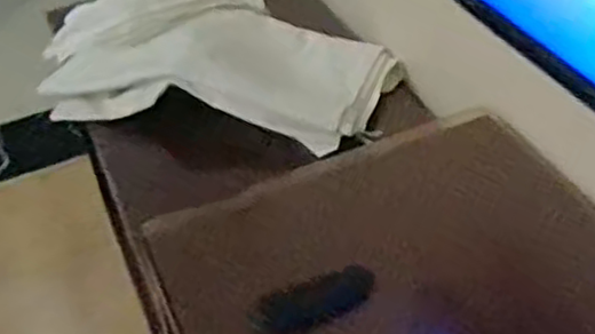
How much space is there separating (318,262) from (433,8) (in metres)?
0.656

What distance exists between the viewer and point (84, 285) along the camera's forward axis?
5.991ft

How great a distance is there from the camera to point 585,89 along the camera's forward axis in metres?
0.702

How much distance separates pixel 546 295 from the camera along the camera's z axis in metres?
0.913

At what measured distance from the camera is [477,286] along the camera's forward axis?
0.945 meters

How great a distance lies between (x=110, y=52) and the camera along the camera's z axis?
1353 millimetres

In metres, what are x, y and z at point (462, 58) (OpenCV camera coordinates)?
(0.305, -0.200, 1.434)

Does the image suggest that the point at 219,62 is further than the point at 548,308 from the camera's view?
Yes

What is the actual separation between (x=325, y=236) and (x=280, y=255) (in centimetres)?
6.3

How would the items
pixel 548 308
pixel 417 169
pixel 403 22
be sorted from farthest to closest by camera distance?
pixel 403 22 → pixel 417 169 → pixel 548 308

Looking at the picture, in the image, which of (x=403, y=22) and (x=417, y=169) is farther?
(x=403, y=22)

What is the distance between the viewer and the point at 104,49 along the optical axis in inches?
53.21

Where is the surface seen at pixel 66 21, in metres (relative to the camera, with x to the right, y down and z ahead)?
(-0.436, -0.276, 1.458)

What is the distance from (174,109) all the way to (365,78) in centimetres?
31.4

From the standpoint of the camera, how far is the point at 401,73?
1278 millimetres

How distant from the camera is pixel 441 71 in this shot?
145.7 centimetres

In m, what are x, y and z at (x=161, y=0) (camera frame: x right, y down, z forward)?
(-0.245, -0.301, 1.391)

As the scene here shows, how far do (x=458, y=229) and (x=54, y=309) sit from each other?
1195mm

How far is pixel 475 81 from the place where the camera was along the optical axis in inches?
56.34

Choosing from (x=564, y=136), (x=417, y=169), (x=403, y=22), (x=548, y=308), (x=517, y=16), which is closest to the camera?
(x=517, y=16)

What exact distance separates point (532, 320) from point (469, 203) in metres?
0.155

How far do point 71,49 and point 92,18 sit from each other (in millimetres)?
67

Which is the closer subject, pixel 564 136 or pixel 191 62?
pixel 191 62
